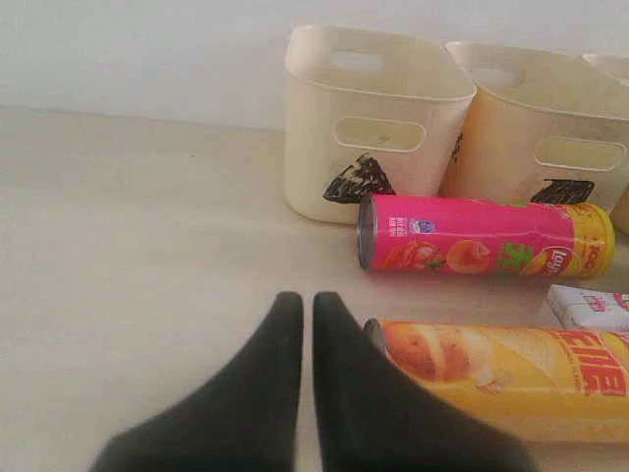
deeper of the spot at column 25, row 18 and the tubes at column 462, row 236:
spot at column 25, row 18
